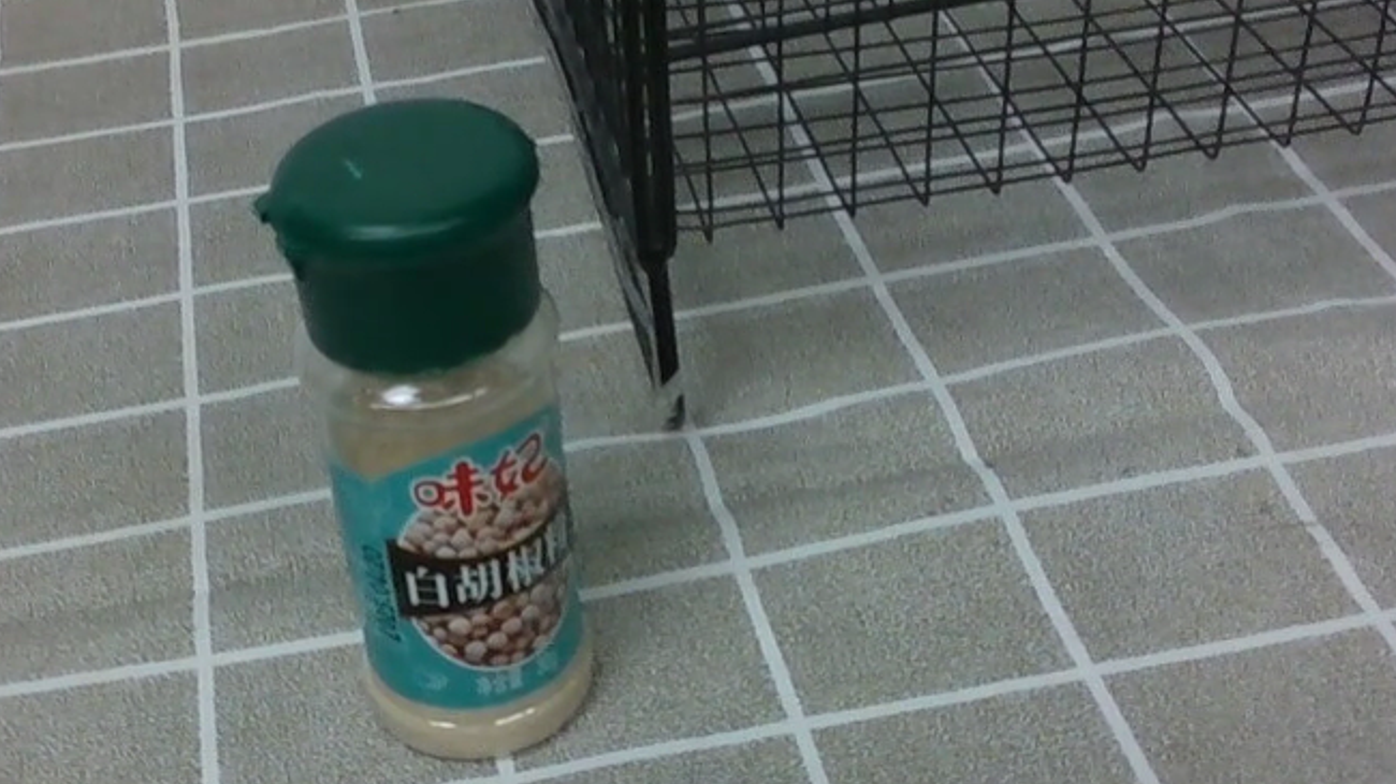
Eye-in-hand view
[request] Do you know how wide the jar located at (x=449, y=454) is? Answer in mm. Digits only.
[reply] 34
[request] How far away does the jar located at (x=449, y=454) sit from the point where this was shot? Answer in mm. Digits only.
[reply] 272
